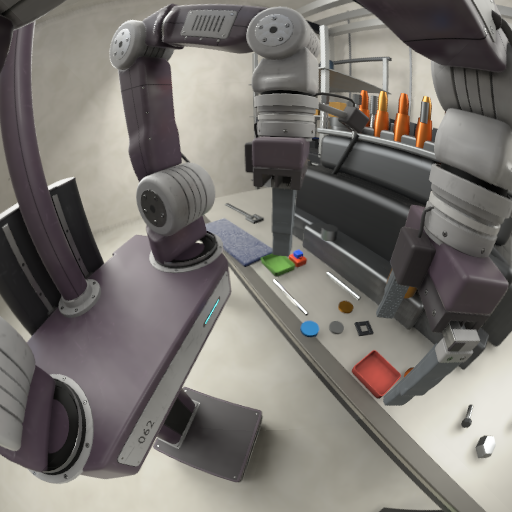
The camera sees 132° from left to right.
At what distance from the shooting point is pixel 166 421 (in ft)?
2.077

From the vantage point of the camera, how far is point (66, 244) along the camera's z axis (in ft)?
0.802

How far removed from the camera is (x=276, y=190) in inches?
9.71

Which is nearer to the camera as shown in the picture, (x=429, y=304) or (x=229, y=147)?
(x=429, y=304)

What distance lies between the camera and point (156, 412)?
0.649ft

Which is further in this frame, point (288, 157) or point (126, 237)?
point (126, 237)

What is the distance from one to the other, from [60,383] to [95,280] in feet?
0.683

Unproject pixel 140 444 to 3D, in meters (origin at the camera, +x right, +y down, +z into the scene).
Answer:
(-0.130, 0.212, 0.162)

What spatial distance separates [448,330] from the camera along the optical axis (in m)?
0.100

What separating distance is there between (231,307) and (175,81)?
10.841ft

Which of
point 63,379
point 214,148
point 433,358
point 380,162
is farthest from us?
point 214,148

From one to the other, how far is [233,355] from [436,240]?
149.8 cm

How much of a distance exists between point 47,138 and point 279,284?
3783mm

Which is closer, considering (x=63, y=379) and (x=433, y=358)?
(x=433, y=358)

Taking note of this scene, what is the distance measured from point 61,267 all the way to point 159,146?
235 mm

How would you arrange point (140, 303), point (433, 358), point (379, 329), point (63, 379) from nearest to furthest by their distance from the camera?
point (433, 358), point (63, 379), point (140, 303), point (379, 329)

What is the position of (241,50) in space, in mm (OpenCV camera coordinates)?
(-17, -244, 184)

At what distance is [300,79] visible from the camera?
16.0 centimetres

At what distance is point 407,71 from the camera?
69.42 inches

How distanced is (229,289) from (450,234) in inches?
13.99

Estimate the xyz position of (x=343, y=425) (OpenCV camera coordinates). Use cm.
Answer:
(50.8, 98.4, 95.7)

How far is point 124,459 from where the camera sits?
13.2 centimetres

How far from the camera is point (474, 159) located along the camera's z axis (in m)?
0.073
